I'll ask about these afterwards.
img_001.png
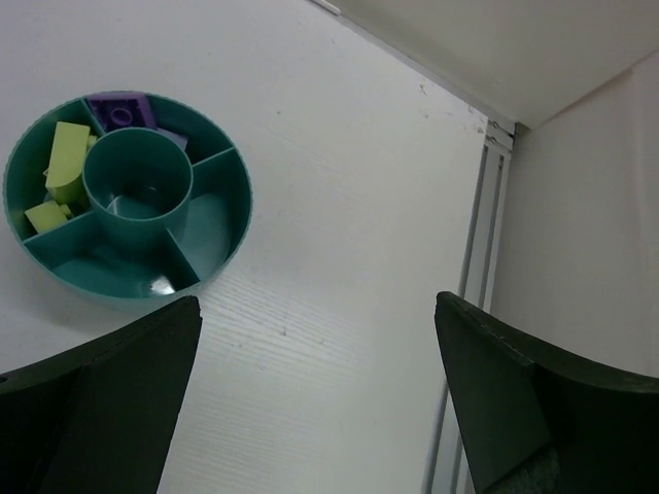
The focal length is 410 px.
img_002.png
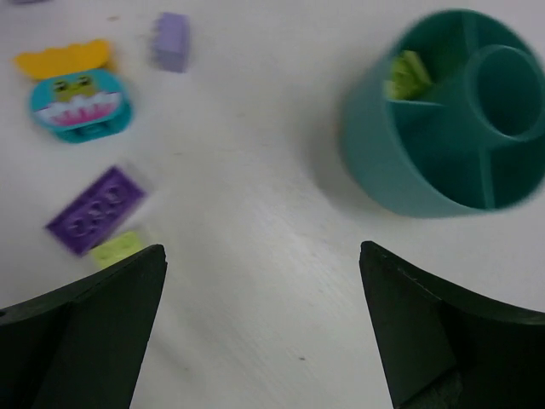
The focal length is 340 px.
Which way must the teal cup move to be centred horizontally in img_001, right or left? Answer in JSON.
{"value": "right"}
